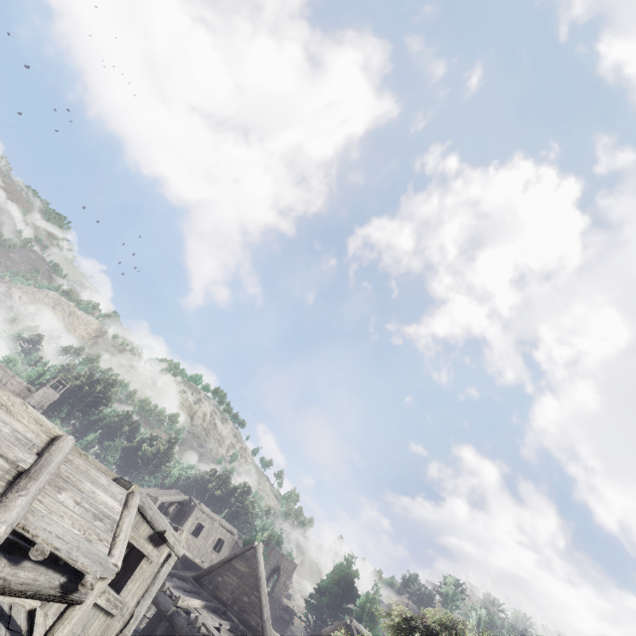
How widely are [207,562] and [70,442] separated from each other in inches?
930

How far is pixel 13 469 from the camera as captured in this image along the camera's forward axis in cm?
688

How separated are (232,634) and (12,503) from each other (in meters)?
13.1

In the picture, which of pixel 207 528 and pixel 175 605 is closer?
pixel 175 605

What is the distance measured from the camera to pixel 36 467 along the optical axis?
701 cm

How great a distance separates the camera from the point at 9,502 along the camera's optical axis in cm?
588

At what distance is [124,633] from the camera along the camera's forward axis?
8492mm

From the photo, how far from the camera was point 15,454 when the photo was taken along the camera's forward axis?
23.1 feet

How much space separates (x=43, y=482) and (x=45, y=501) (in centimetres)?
46

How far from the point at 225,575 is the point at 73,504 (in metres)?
14.4

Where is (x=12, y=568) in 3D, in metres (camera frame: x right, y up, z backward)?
(-5.75, -4.73, -5.99)

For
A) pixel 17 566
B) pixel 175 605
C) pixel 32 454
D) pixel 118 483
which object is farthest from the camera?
pixel 175 605

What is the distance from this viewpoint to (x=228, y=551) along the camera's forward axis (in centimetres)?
2658

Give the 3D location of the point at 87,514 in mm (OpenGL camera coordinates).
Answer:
(-5448, -4648, -7531)

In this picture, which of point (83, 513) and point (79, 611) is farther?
point (83, 513)

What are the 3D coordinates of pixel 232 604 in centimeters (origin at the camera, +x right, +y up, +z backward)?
(-431, -1437, -1594)

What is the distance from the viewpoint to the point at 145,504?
31.2 feet

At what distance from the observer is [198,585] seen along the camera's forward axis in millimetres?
18141

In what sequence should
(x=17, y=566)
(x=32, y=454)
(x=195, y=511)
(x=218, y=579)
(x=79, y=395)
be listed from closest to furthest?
(x=17, y=566) → (x=32, y=454) → (x=218, y=579) → (x=195, y=511) → (x=79, y=395)

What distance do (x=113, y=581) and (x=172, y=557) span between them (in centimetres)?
313

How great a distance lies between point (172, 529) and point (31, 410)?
210 inches

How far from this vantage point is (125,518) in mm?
8281

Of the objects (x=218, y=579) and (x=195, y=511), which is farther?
(x=195, y=511)
